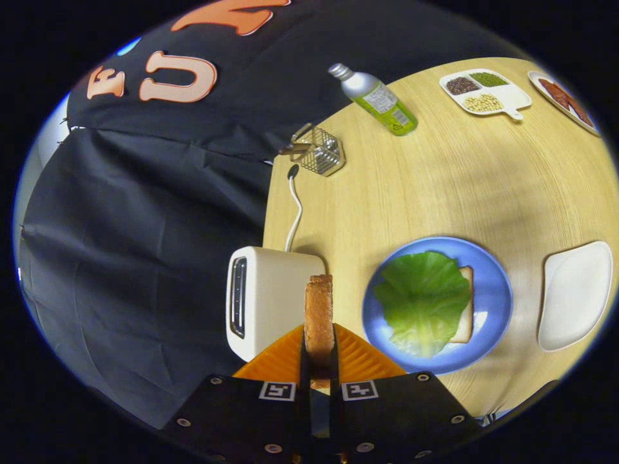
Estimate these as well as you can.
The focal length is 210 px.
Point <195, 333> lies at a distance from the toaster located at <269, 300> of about 25 in.
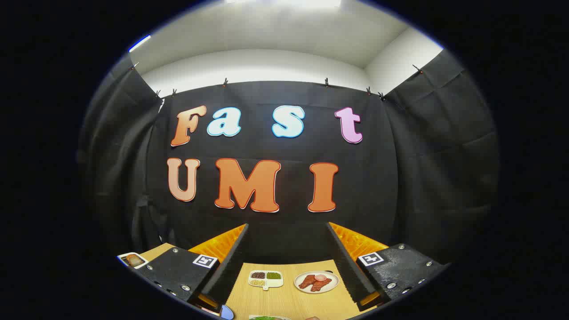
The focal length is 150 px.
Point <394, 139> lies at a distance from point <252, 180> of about 36 in.
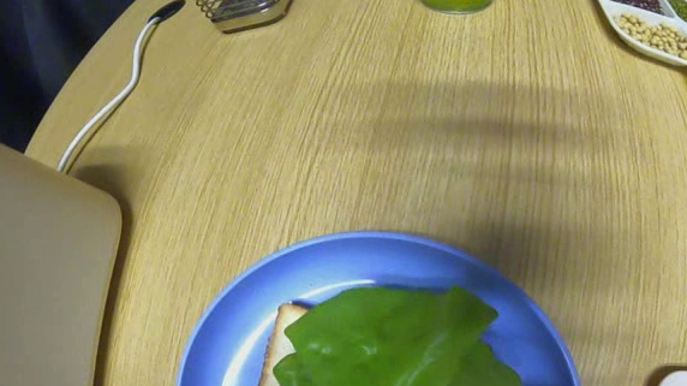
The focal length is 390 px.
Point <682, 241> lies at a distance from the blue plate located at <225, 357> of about 11 in.
